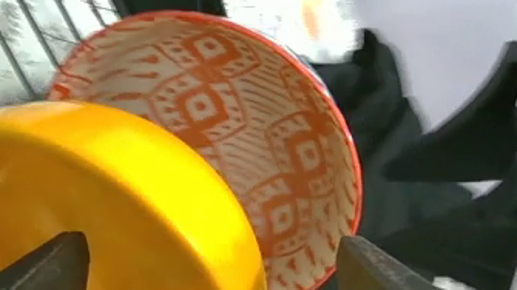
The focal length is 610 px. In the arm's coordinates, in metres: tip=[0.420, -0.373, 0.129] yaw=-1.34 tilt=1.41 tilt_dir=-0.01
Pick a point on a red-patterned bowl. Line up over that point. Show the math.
Red-patterned bowl: at (202, 76)
Where the gripper would land: (210, 248)
Gap right in the image ≈ 0.046 m
Gap up in the image ≈ 0.088 m
Image right, in the arm's axes = (cos(yaw), sin(yaw)) = (cos(-1.34), sin(-1.34)) = (0.229, -0.973)
Image up, in the arm's axes = (-sin(yaw), cos(yaw)) = (0.973, 0.229)
Move = gap right × image right + gap up × image up = 0.046 × (0.229, -0.973) + 0.088 × (0.973, 0.229) = (0.096, -0.025) m
Target = tip + move = (0.420, -0.373) + (0.096, -0.025) = (0.516, -0.398) m
Length of the move = √(0.096² + (-0.025)²) = 0.099 m
Lined up before the move (within 0.02 m)? 0.099 ≥ 0.02, so no
